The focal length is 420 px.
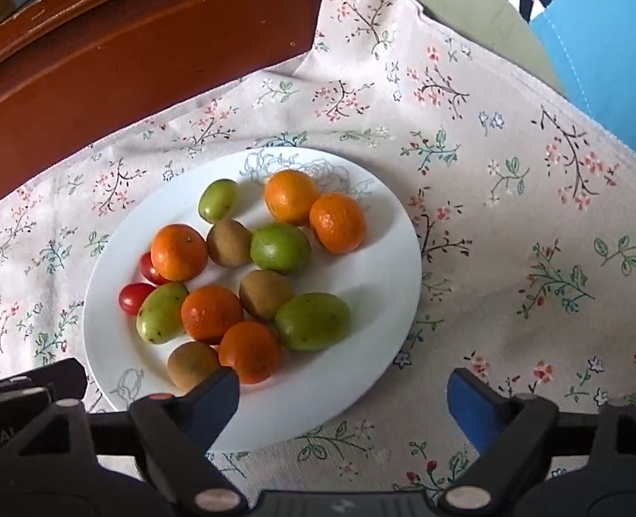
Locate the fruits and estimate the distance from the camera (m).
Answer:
(246, 279), 0.215 m

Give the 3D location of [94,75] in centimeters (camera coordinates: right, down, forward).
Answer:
(-19.5, -15.8, 30.7)

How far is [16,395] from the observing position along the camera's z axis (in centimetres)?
9.7

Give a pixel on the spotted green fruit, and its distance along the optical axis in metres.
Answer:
[161, 313], 0.212 metres

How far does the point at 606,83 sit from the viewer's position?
0.142m

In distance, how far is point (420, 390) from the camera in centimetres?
19.2

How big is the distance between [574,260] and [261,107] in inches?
10.69

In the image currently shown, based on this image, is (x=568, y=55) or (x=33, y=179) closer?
(x=568, y=55)

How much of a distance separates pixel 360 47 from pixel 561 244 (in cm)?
23.2

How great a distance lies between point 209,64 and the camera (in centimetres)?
34.5

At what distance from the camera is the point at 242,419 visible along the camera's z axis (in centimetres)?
18.8

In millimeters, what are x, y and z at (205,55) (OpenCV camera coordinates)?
(-101, -179, 336)

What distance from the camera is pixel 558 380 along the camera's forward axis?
0.178m

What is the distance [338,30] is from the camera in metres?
0.317

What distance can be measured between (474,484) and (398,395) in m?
0.138

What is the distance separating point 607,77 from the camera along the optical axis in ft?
0.459

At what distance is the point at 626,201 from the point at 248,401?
202mm

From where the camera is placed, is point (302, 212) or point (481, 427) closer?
point (481, 427)

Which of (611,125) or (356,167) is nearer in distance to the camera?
(611,125)
